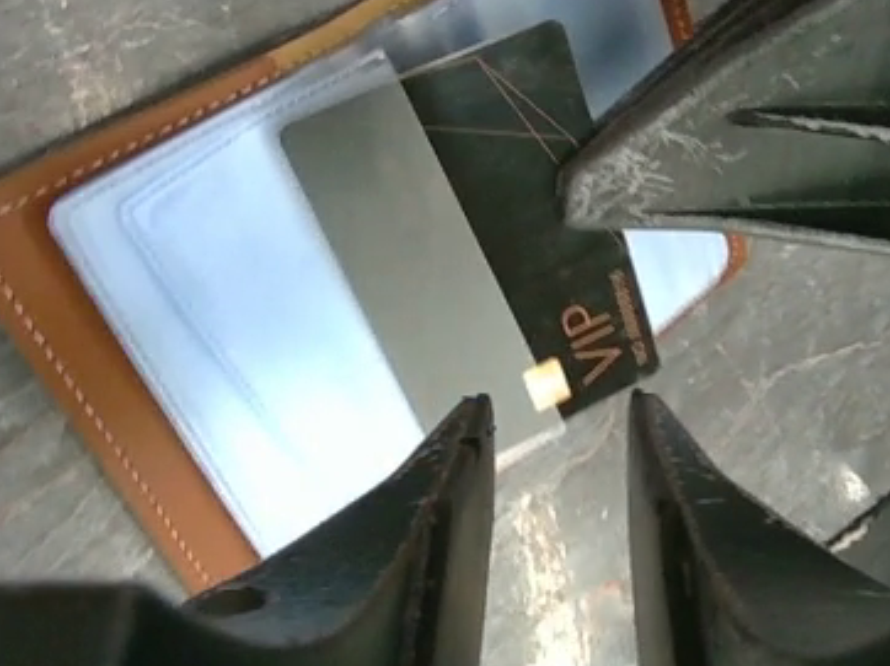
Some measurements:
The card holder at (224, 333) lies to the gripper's left.
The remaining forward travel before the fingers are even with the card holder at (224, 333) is 21 mm.
